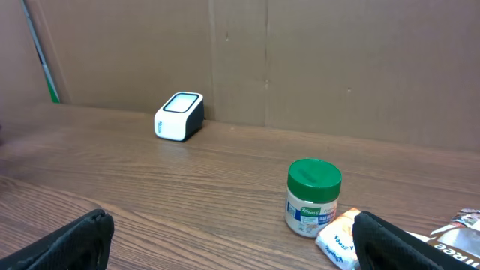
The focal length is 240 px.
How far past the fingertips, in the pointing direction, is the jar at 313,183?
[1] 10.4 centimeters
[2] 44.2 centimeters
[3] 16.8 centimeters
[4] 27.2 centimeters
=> [3] 16.8 centimeters
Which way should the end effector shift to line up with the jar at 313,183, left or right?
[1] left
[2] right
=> [2] right
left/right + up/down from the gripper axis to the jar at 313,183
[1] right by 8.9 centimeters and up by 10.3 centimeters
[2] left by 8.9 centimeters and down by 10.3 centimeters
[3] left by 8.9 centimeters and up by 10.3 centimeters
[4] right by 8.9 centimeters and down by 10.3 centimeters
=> [4] right by 8.9 centimeters and down by 10.3 centimeters
